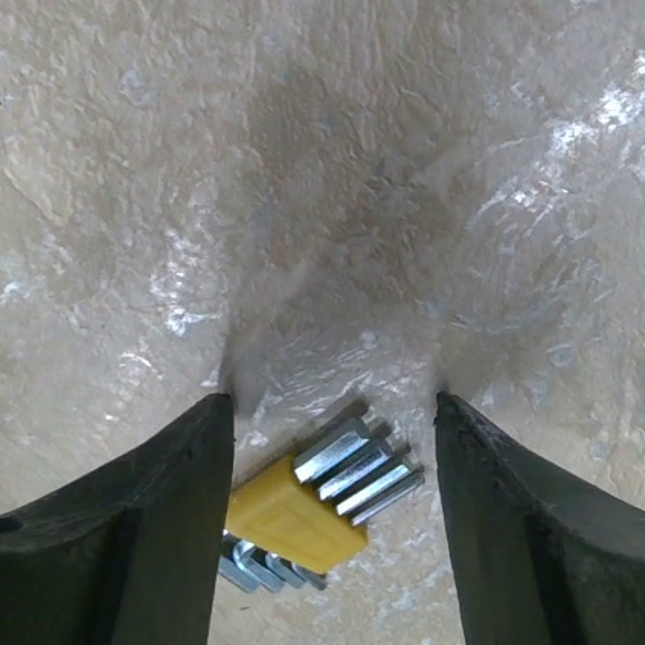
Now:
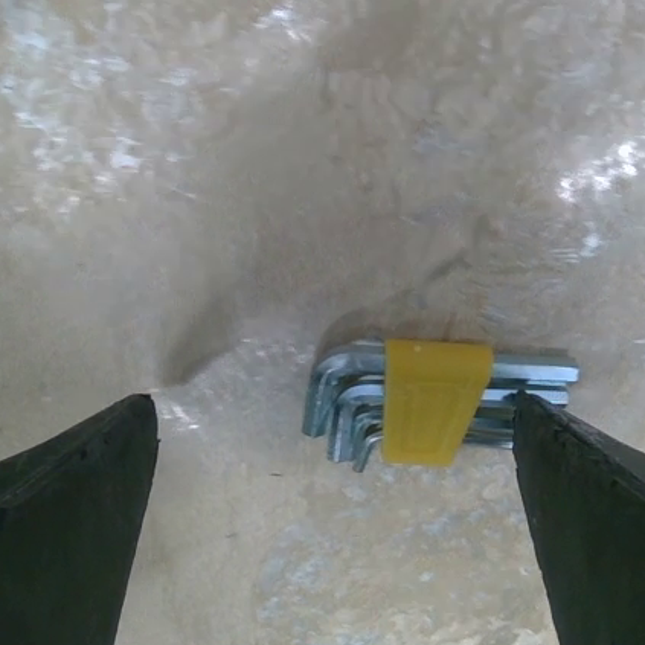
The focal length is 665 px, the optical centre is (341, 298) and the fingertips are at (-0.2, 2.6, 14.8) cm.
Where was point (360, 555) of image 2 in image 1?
out of view
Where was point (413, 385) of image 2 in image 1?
[256, 525]
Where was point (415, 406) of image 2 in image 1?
[276, 534]
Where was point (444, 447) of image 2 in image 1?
[344, 540]
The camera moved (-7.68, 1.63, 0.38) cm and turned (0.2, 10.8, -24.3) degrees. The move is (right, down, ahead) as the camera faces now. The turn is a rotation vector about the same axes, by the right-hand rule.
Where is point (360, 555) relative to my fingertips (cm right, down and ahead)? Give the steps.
In image 1: out of view, so can't triangulate
Estimated depth ~ 17.9 cm
Right of the camera = (x - centre x) * depth / focal length = (360 - 341) * 17.9 / 665 = 0.5 cm
Down from the camera = (y - centre y) * depth / focal length = (555 - 298) * 17.9 / 665 = 6.9 cm
Offset = (right, down, depth) - fingertips = (0.5, 6.9, 17.9) - (-0.2, 2.6, 14.8) = (0.7, 4.3, 3.1) cm
Would closing now pinch that exact spot? no
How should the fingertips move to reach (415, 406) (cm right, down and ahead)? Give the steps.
In image 1: (276, 534)
Lens distortion: small
With the camera's turn undone = (276, 534) rotated by (-0.2, -10.8, 24.3) degrees = (50, 471)
Parallax in x = 50 - 415 = -365 px
Pixels from centre = 50 - 341 = -291 px
Depth = (focal length * move right - pixels from centre * move ahead) / parallax = (665 * (-7.68) - (-291) * 0.38) / (-365) = (-5107.2 - (-110.58)) / (-365) = -4996.62 / (-365) = 13.7 cm
Right of the camera = (x - centre x) * depth / focal length = (415 - 341) * 13.7 / 665 = 1.5 cm
Down from the camera = (y - centre y) * depth / focal length = (406 - 298) * 13.7 / 665 = 2.2 cm
Offset = (right, down, depth) - fingertips = (1.5, 2.2, 13.7) - (-0.2, 2.6, 14.8) = (1.7, -0.4, -1.1) cm
Would closing now pinch that exact spot? maybe
